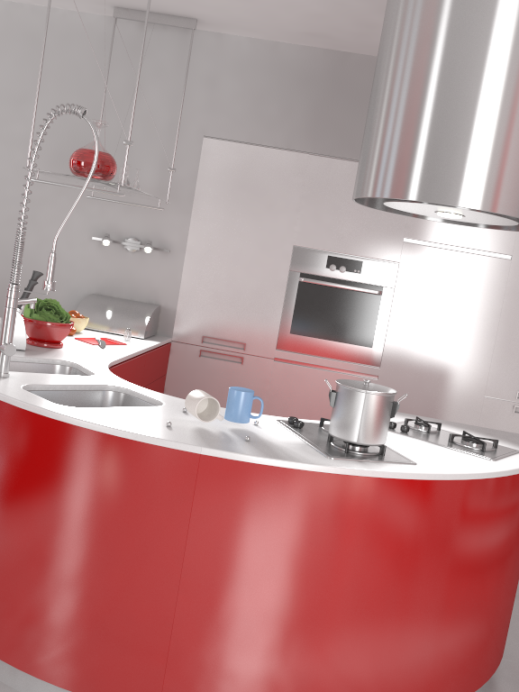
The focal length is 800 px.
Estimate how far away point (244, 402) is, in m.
2.469
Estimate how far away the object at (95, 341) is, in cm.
392.2
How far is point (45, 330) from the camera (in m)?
3.452
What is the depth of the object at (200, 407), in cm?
243.8
